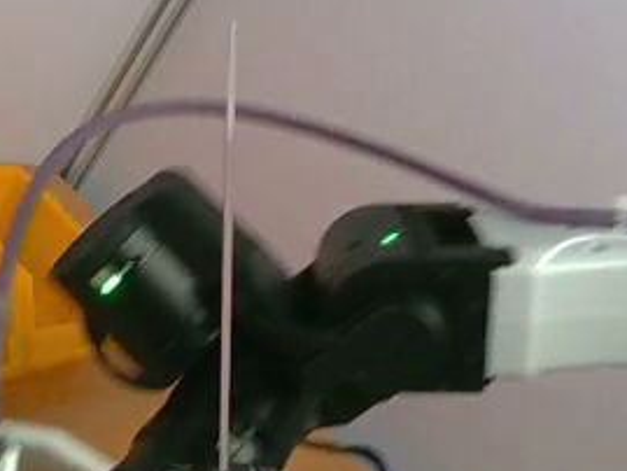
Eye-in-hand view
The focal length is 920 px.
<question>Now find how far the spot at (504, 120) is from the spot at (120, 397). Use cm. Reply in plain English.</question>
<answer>The distance separating the spot at (120, 397) and the spot at (504, 120) is roughly 41.9 centimetres.</answer>
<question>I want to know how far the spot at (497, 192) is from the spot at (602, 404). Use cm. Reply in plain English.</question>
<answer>The distance of the spot at (497, 192) from the spot at (602, 404) is about 20.4 centimetres.</answer>
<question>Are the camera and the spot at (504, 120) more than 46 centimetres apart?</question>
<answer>Yes.</answer>
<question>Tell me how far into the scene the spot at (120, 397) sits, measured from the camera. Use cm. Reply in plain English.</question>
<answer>The estimated depth of the spot at (120, 397) from the camera is 71.5 centimetres.</answer>
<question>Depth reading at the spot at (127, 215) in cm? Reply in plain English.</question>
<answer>The camera depth at the spot at (127, 215) is 35.6 centimetres.</answer>
